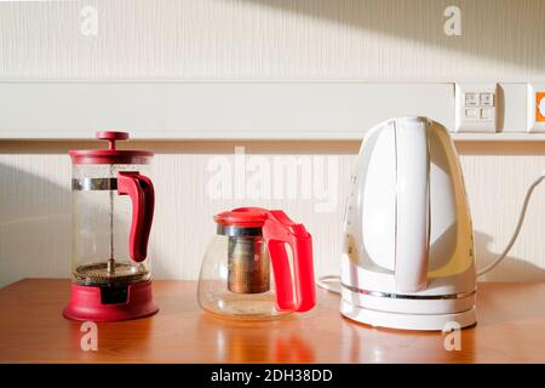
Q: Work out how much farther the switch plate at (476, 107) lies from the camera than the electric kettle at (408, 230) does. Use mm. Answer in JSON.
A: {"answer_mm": 303}
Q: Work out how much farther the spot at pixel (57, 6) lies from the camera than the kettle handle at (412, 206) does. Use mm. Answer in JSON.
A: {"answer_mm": 348}
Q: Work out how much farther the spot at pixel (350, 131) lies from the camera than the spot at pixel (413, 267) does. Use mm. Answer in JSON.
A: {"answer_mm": 309}
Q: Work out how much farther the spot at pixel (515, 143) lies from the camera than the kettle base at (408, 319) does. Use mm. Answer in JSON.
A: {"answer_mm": 302}
